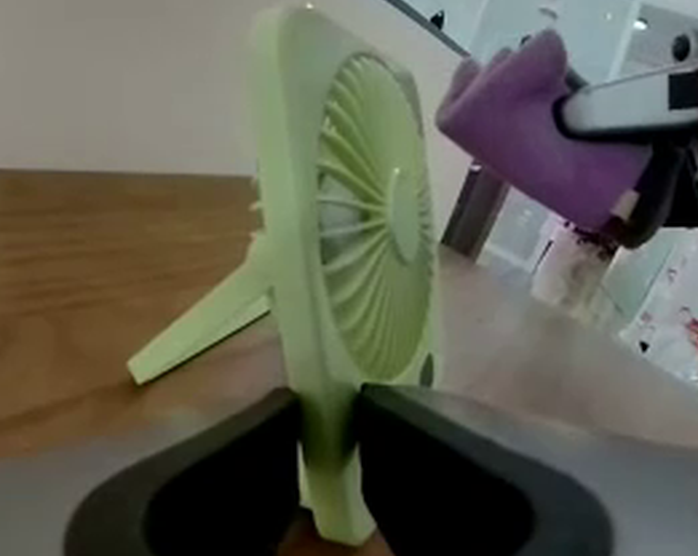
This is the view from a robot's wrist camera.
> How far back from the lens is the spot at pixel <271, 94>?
About 9.1 centimeters
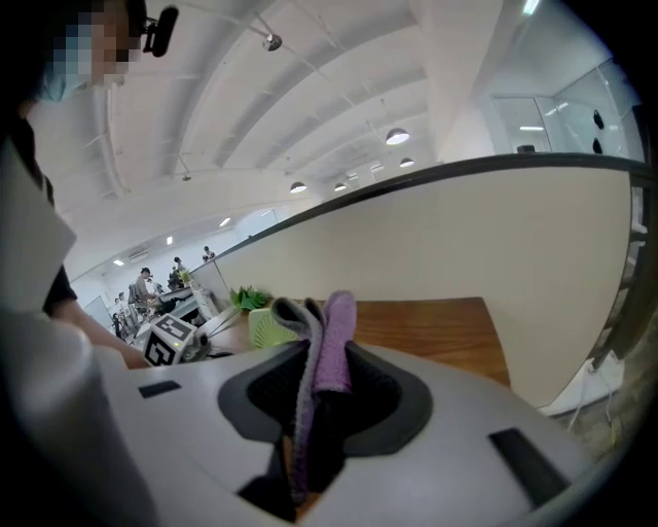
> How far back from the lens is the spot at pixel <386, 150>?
About 473.8 centimeters
